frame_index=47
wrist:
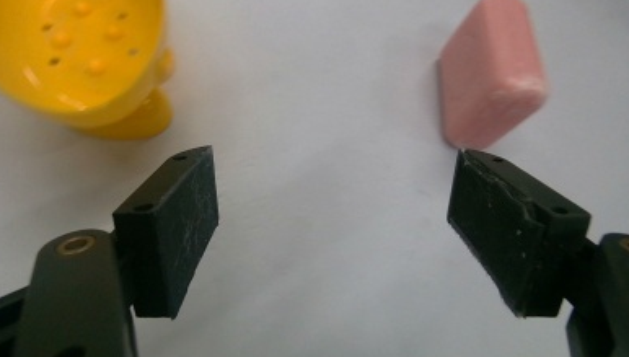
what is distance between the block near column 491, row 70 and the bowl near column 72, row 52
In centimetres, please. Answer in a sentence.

Measured point to point, the block near column 491, row 70 and the bowl near column 72, row 52 are 19.6 cm apart.

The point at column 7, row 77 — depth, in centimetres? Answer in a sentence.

In this image, the depth of the point at column 7, row 77 is roughly 13.2 cm.

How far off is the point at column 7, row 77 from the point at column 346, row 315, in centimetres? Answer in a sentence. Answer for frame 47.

The real-world distance between the point at column 346, row 315 and the point at column 7, row 77 is approximately 16.4 cm.

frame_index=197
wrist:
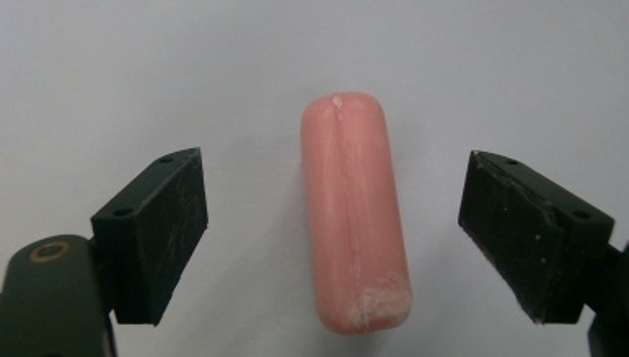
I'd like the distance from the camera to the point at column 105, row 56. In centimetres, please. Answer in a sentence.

The point at column 105, row 56 sits 18.2 cm from the camera.

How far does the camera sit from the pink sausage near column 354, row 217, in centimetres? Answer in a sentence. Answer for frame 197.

The pink sausage near column 354, row 217 has a depth from the camera of 10.8 cm.

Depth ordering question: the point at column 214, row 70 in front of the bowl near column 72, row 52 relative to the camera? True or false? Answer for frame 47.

False.

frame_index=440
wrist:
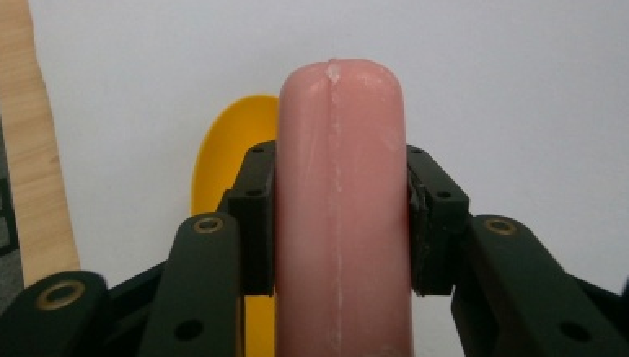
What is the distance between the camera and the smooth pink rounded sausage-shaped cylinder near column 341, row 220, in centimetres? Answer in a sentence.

The camera sees the smooth pink rounded sausage-shaped cylinder near column 341, row 220 at a depth of 7.0 cm.

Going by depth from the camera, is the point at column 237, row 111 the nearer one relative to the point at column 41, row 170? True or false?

True.

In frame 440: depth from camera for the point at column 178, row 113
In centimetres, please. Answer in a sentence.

Judging by eye, the point at column 178, row 113 is 22.3 cm from the camera.

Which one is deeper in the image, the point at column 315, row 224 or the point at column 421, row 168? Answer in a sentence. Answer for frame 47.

Comparing the point at column 421, row 168 with the point at column 315, row 224, the object at greater depth is the point at column 421, row 168.

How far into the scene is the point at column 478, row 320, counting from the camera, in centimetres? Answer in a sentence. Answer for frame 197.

The camera is separated from the point at column 478, row 320 by 15.2 cm.

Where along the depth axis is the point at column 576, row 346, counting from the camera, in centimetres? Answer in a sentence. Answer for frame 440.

The estimated depth of the point at column 576, row 346 from the camera is 4.6 cm.

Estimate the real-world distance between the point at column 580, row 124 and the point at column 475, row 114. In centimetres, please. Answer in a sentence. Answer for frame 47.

The estimated distance from the point at column 475, row 114 to the point at column 580, row 124 is 12.1 cm.

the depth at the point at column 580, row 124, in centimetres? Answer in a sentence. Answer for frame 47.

The distance from the camera to the point at column 580, row 124 is 24.6 cm.

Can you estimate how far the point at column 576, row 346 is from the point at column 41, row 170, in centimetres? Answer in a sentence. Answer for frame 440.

The segment joining the point at column 41, row 170 and the point at column 576, row 346 has a length of 27.7 cm.

